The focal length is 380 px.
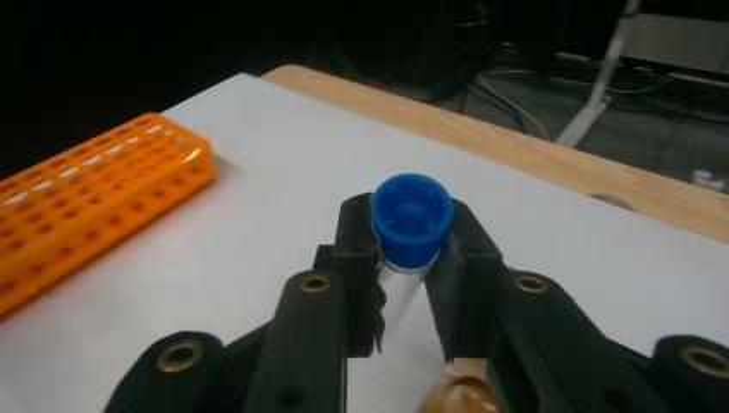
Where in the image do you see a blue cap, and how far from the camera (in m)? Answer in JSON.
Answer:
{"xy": [411, 214], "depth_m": 0.094}

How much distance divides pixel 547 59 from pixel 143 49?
56.52 inches

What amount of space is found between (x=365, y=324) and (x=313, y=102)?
0.477 metres

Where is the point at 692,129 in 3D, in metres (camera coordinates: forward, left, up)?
(1.417, -1.253, 0.290)

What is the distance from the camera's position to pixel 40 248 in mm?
290

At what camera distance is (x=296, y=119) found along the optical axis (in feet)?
1.603

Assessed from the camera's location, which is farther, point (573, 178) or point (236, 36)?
point (236, 36)

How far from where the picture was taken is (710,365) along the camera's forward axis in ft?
0.180

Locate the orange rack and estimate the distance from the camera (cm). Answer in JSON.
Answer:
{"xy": [85, 207], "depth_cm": 31.9}

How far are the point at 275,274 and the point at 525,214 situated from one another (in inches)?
8.97

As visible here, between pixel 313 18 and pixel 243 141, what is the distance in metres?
1.264

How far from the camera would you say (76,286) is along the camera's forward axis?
1.043 feet

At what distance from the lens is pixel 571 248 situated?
0.309 meters

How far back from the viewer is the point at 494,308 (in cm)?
7.6

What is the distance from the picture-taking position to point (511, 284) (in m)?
0.071

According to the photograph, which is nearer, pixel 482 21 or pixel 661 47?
pixel 661 47

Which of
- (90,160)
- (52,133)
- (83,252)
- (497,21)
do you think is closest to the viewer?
(83,252)

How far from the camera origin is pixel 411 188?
91 mm

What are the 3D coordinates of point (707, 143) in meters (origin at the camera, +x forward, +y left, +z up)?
(1.351, -1.250, 0.226)
